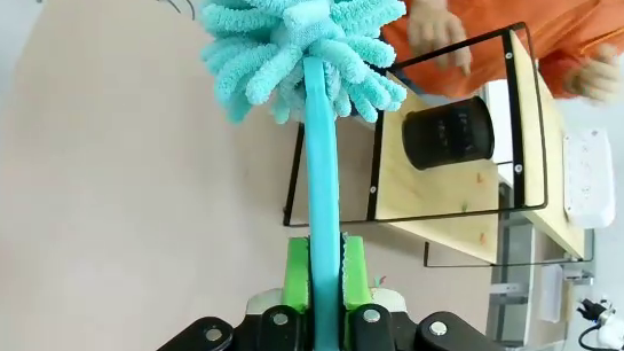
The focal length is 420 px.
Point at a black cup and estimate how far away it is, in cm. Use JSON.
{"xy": [453, 132], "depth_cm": 49.3}
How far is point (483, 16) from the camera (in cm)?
65.9
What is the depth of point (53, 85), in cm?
41.0
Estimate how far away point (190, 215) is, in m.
0.50
